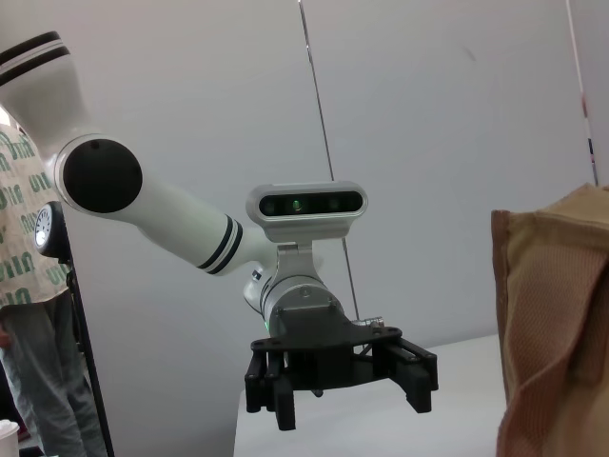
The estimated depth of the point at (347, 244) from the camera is 875mm.
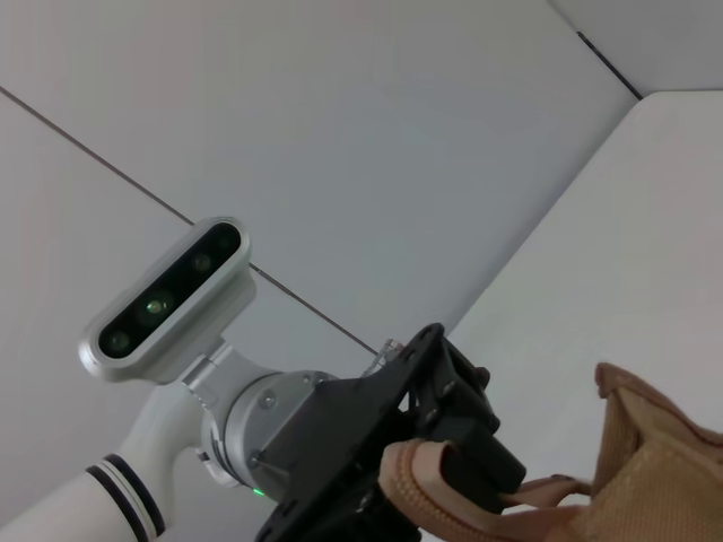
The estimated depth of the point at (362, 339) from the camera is 765mm.
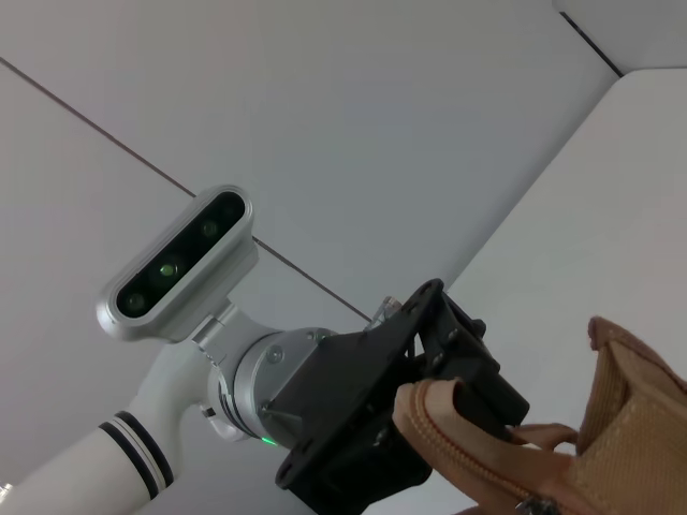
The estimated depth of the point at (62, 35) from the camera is 626mm.
